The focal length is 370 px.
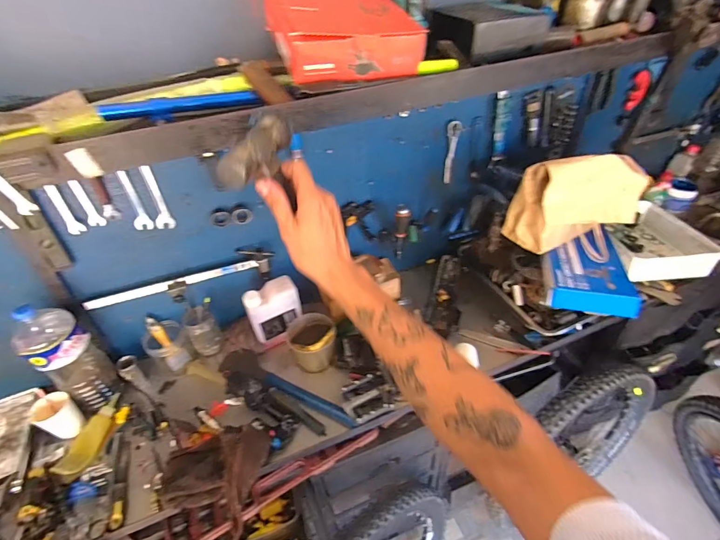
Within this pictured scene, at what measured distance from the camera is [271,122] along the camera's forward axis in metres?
0.416

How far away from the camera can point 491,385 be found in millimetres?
348

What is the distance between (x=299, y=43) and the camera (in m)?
0.536

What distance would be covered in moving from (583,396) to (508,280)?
1.280 ft

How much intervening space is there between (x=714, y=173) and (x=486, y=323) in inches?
41.75

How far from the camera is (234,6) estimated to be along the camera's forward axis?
66.4cm

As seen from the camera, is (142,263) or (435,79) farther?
(142,263)

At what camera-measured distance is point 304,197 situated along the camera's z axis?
41.0 cm

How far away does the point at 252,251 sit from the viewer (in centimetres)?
91.1

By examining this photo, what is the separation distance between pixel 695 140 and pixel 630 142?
65.2 cm

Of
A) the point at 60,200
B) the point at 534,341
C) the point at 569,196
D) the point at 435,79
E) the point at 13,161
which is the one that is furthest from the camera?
the point at 534,341

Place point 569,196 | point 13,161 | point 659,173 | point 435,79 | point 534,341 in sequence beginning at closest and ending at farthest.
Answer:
point 13,161 < point 435,79 < point 569,196 < point 534,341 < point 659,173

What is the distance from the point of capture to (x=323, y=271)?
415mm

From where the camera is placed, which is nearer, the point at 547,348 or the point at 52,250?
the point at 52,250

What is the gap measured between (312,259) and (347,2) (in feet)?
1.657

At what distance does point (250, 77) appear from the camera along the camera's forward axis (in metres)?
0.602

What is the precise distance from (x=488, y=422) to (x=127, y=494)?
2.530 ft

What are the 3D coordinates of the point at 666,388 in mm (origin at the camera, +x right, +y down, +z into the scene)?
(1423, 549, 1737)

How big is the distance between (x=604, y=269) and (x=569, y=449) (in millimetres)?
714

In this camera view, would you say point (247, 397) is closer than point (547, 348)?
Yes

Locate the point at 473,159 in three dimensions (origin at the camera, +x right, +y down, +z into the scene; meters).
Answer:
(0.313, -0.304, 1.033)

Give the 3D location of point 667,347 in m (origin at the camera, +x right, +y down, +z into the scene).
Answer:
(1.095, 0.276, 1.331)

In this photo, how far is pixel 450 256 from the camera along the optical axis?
1.171 meters
